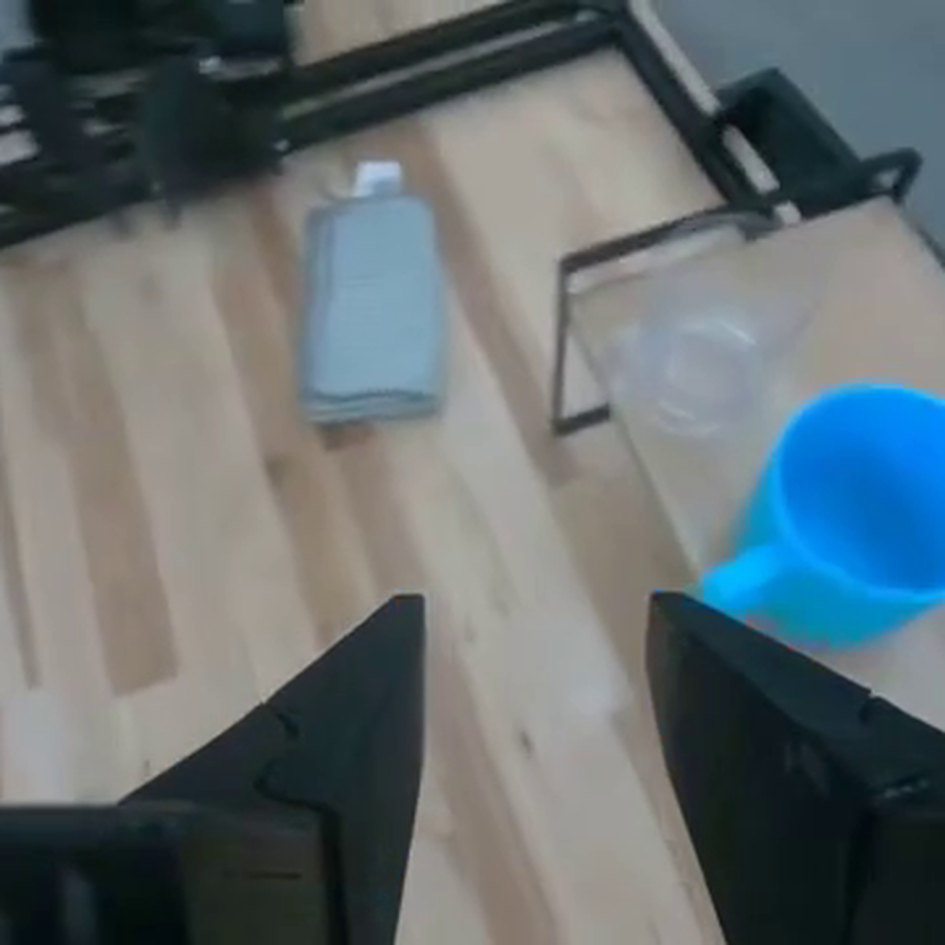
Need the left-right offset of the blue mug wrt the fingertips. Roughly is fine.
0.17 metres right
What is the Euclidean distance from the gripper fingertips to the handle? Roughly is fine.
0.23 metres
